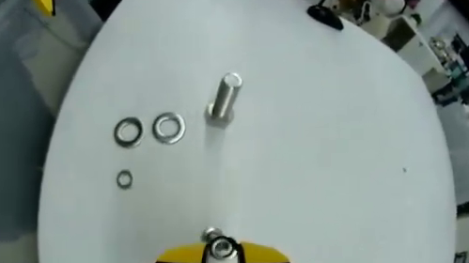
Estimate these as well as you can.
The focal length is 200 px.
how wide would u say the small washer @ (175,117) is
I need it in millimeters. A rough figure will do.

35 mm, roughly.

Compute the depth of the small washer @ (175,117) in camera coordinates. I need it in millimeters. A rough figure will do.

The camera is 215 mm from the small washer @ (175,117).

